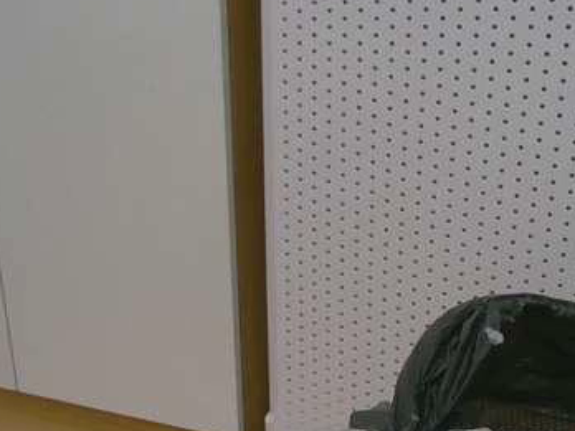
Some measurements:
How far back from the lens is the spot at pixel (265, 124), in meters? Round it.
Approximately 0.76 meters.
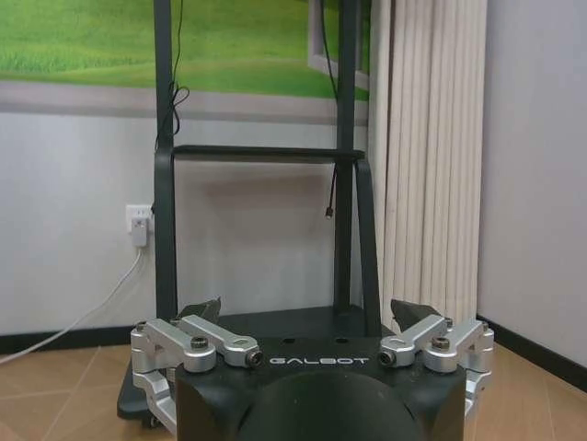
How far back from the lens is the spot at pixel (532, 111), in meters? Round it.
Approximately 1.03 meters.
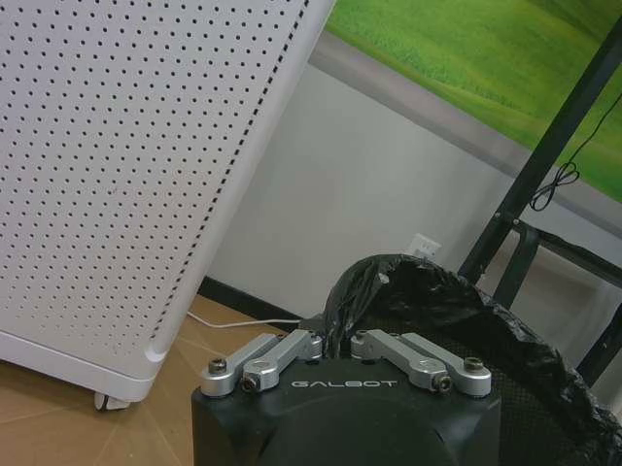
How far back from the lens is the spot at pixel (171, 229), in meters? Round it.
Approximately 0.51 meters.
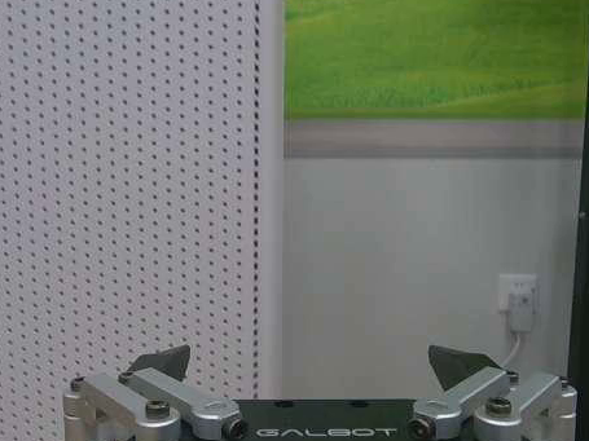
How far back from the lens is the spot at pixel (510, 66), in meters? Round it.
Approximately 1.11 meters.
